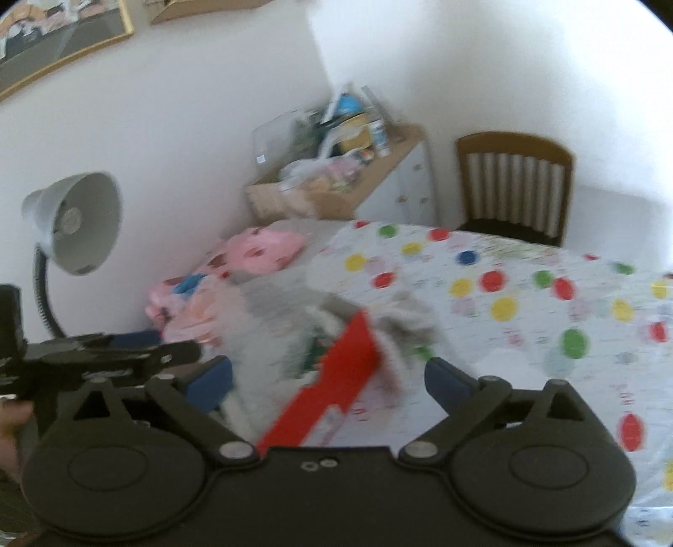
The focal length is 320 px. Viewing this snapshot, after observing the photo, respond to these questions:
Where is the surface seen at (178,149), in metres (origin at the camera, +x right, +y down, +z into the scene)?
(-0.383, -0.344, 0.668)

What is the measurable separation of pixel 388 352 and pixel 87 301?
0.640 m

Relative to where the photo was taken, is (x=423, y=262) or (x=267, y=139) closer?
(x=423, y=262)

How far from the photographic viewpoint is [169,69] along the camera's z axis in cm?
57.4

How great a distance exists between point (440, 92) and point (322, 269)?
2.702 feet

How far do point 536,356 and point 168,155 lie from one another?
845mm

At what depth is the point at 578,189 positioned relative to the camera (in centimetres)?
83.6

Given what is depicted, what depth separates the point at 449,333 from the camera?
0.412 metres

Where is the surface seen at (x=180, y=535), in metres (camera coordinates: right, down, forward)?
(-0.025, 0.041, 0.034)

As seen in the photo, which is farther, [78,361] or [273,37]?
[273,37]

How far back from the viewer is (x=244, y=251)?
2.380ft

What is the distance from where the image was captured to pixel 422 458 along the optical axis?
0.058 meters

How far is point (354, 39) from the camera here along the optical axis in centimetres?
89.5

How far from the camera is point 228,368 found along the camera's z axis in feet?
0.437

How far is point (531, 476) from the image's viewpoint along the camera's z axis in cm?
4.5

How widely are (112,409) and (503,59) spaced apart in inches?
46.01

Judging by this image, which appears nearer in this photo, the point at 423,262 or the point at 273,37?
the point at 423,262

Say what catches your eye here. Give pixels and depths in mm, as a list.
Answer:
- grey desk lamp (76, 223): 307 mm
